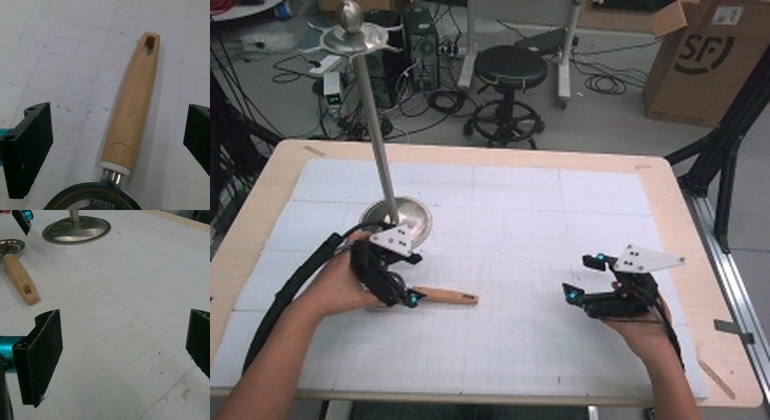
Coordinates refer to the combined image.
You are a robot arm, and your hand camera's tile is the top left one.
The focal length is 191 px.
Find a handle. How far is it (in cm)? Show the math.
Location: (135, 101)
Opposite edges: (119, 97), (149, 105)
Apparent size = √((149 - 119)² + (105 - 97)²) = 31 px
Physical size ≈ 2.3 cm
Distance from the camera = focal length · physical size / apparent size = 191 · 2.3 / 31 = 14.2 cm
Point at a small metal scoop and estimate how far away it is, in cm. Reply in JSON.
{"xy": [91, 200], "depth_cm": 12.0}
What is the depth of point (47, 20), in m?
0.186
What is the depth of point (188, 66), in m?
0.169
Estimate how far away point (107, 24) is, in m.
0.185
